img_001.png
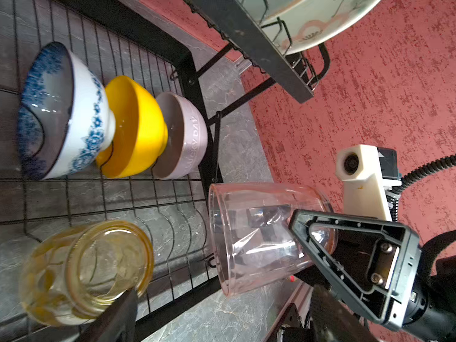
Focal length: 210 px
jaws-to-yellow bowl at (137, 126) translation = left: 85 millimeters / up: 41 millimeters / forward: 149 millimeters
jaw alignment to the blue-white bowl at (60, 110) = left: 183 millimeters / up: 50 millimeters
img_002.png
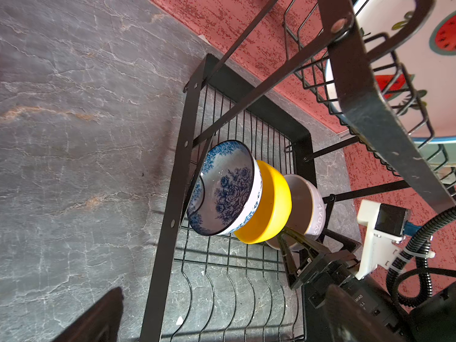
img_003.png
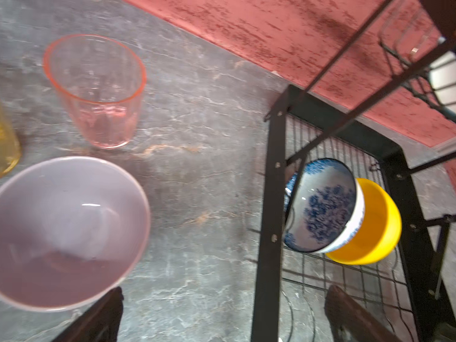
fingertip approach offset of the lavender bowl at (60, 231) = 108 millimeters
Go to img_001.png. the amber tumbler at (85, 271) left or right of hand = left
